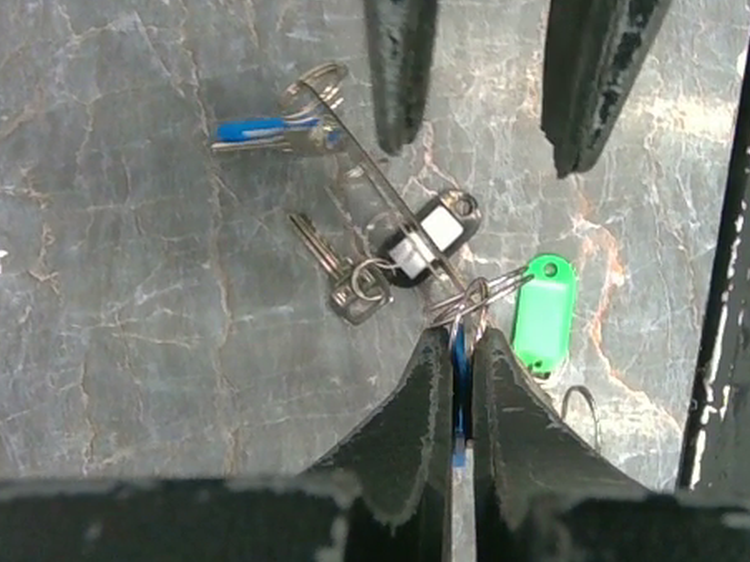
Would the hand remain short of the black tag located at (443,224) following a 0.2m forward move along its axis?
no
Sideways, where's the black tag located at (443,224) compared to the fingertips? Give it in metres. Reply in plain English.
To be in line with the black tag located at (443,224), the fingertips should slide 0.010m left.
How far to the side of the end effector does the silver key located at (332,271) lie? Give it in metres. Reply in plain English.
Compared with the fingertips, the silver key located at (332,271) sits off to the side by 0.054m left.
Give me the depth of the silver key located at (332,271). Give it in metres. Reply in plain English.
Looking through the camera, the silver key located at (332,271) is about 0.290m away.
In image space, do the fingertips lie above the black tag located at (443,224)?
No.
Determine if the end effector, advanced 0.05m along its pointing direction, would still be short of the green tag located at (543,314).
yes
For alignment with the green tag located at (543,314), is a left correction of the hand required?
no
